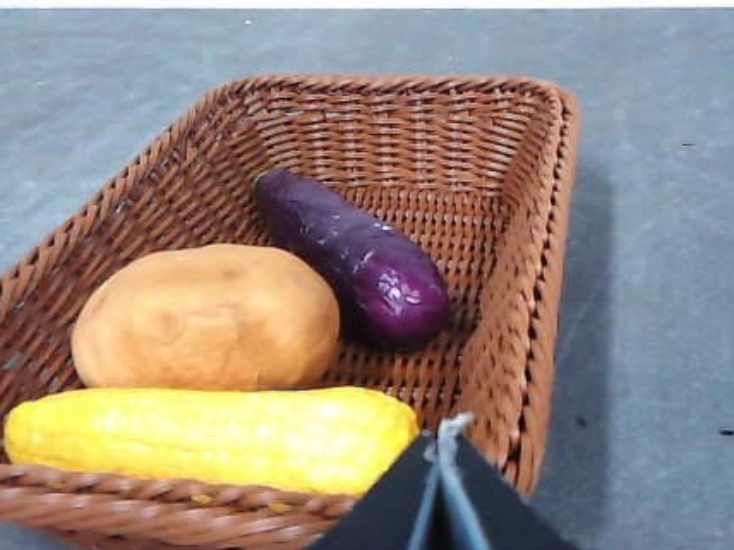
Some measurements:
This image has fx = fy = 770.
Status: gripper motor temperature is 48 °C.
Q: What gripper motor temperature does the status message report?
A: The status message reports a gripper motor temperature of 48 °C.
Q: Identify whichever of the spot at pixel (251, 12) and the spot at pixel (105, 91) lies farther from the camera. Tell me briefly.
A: That's the spot at pixel (251, 12).
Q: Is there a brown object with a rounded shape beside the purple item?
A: Yes, a rounded, light brown object lies beside the purple item.
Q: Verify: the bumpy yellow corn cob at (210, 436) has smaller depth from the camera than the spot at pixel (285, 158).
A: yes
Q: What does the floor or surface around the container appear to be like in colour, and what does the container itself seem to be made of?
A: The surface appears greyish blue, and the container seems to be made of woven wicker or a wicker-like plastic.
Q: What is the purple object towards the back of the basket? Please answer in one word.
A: Eggplant
